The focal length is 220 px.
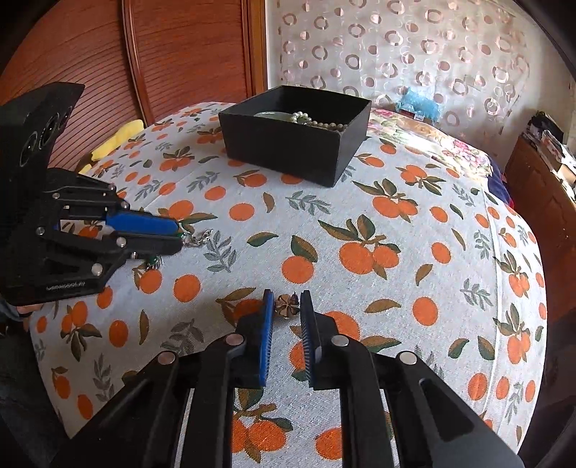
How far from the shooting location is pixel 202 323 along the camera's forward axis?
0.411 ft

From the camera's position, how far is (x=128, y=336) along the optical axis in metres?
0.116

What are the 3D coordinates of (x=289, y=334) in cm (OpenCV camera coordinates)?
(0.2, 5.3, 12.2)

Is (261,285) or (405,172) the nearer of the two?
(261,285)

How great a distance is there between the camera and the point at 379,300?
0.431 ft

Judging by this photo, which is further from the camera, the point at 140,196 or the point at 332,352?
the point at 140,196

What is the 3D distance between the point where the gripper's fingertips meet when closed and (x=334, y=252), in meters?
0.051

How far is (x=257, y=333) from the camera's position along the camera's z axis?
0.279ft

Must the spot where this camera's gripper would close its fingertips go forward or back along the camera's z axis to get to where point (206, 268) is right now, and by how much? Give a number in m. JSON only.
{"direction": "forward", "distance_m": 0.020}

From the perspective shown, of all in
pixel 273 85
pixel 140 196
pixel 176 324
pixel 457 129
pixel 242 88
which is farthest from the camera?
pixel 273 85

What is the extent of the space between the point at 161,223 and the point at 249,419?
0.148m

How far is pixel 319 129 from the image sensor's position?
15.5 cm

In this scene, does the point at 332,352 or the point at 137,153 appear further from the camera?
the point at 137,153

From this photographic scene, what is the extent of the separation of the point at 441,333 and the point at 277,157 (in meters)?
0.200

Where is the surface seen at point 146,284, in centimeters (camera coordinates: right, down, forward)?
(-10.6, 3.2, 14.1)

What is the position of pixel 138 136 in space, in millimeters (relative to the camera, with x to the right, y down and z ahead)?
(-286, -204, 320)

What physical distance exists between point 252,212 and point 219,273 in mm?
60

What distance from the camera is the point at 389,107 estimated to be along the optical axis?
1.534 metres

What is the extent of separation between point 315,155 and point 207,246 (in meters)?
0.115

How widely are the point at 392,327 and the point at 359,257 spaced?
0.054m

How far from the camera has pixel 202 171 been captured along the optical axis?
22.1 cm

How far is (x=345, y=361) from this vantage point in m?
0.069

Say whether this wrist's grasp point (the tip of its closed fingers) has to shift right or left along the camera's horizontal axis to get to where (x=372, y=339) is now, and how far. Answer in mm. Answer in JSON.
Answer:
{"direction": "right", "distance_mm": 50}

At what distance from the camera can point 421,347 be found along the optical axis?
11.0cm

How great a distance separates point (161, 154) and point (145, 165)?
2.8cm

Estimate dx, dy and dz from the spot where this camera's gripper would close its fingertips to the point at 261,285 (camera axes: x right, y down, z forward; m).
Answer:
(-0.017, -0.009, 0.012)

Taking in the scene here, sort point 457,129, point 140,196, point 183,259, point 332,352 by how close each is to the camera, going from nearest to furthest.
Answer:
1. point 332,352
2. point 183,259
3. point 140,196
4. point 457,129
